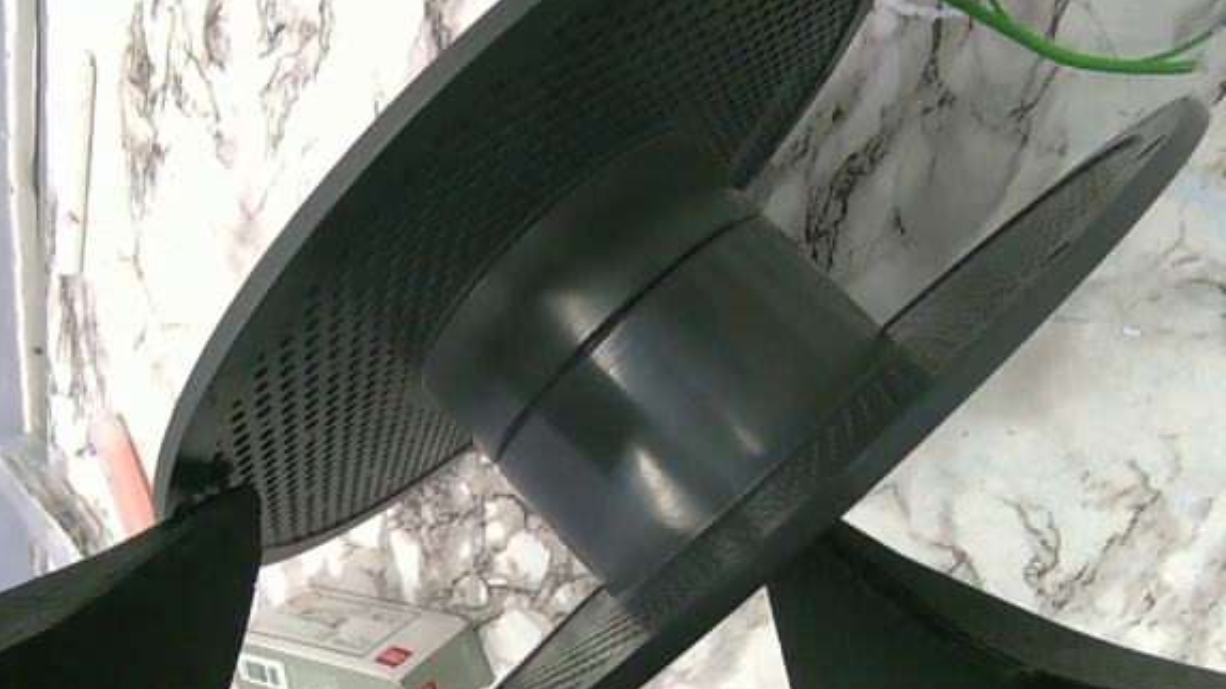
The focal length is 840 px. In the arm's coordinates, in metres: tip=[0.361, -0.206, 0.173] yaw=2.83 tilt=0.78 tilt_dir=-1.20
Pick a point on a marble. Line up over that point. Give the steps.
Marble: at (253, 16)
Where the gripper would land: (778, 340)
Gap right in the image ≈ -0.229 m
Gap up in the image ≈ 0.114 m
Image right, in the arm's axes = (cos(yaw), sin(yaw)) = (cos(2.83), sin(2.83)) = (-0.952, 0.307)
Image up, in the arm's axes = (-sin(yaw), cos(yaw)) = (-0.307, -0.952)
Move = gap right × image right + gap up × image up = -0.229 × (-0.952, 0.307) + 0.114 × (-0.307, -0.952) = (0.183, -0.179) m
Goal = tip + move = (0.361, -0.206) + (0.183, -0.179) = (0.544, -0.385) m
Length of the move = √(0.183² + (-0.179)²) = 0.256 m
Lined up before the move (within 0.02 m)? 0.256 ≥ 0.02, so no
